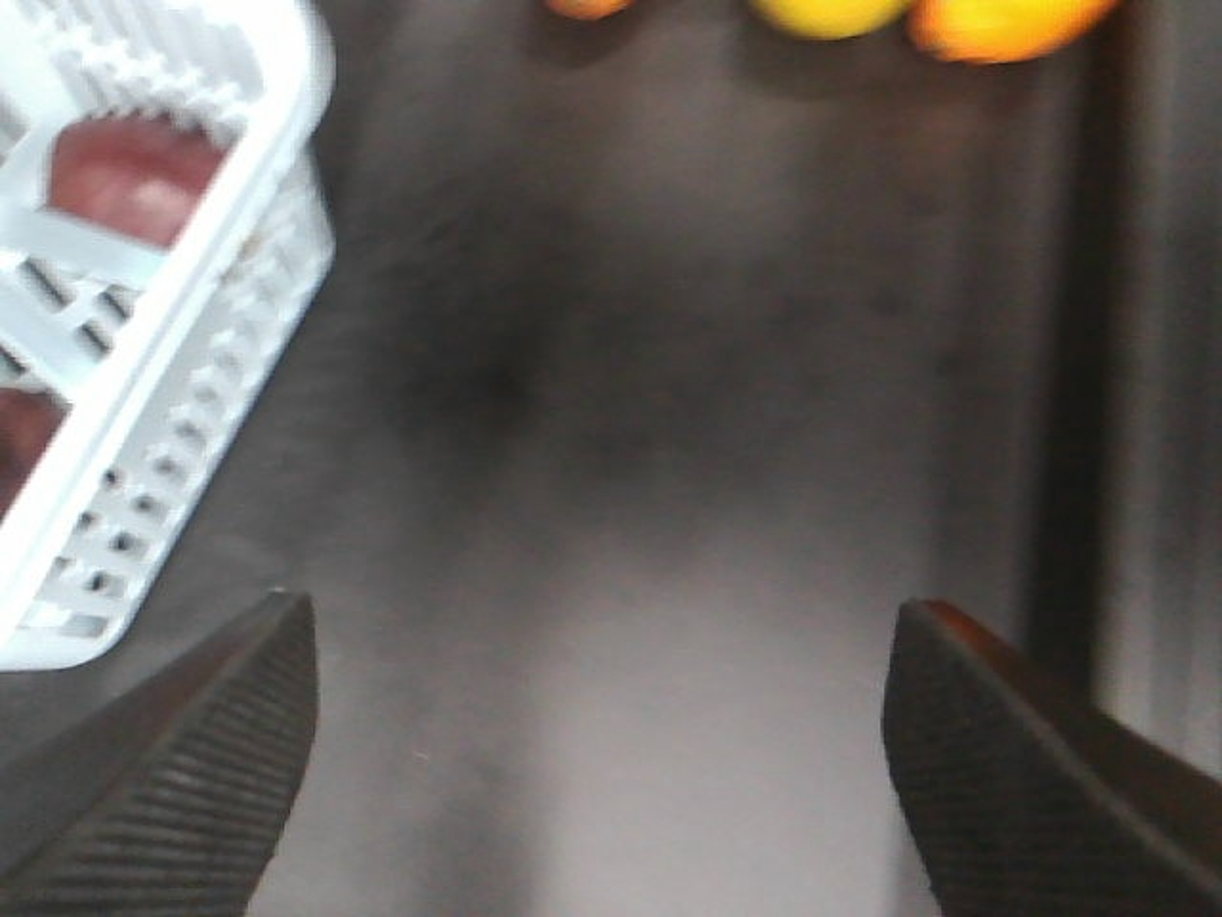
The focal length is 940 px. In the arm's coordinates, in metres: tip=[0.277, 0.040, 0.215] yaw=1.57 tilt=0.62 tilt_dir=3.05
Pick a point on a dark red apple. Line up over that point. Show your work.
Dark red apple: at (134, 172)
Spot straight below the gripper: (552, 665)
Offset right in the picture ~ -0.174 m
Offset up in the picture ~ 0.190 m
Picture right, in the arm's axes = (cos(yaw), sin(yaw)) = (cos(1.57), sin(1.57)) = (0.001, 1.000)
Picture up, in the arm's axes = (-sin(yaw), cos(yaw)) = (-1.000, 0.001)
Move = offset right * picture right + offset up * picture up = -0.174 * (0.001, 1.000) + 0.190 * (-1.000, 0.001) = (-0.190, -0.174) m
Target = tip + move = (0.277, 0.040) + (-0.190, -0.174) = (0.087, -0.134) m
Length of the move = sqrt((-0.190)**2 + (-0.174)**2) = 0.258 m
Already lined up (within 0.02 m)? 0.258 >= 0.02, so no
